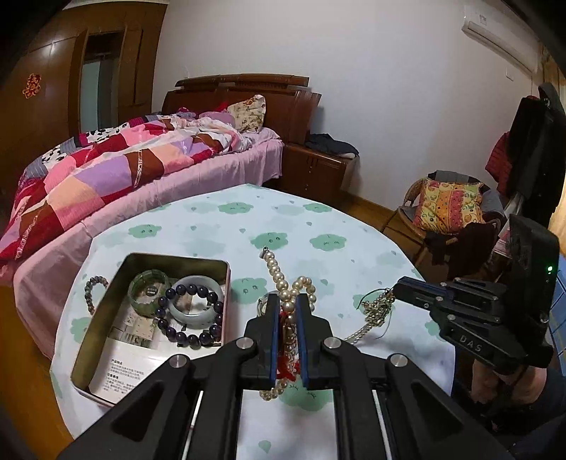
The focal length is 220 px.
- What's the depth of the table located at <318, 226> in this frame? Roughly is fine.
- 0.44 m
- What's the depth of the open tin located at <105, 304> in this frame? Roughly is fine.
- 0.18 m
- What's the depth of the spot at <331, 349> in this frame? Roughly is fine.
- 0.08 m
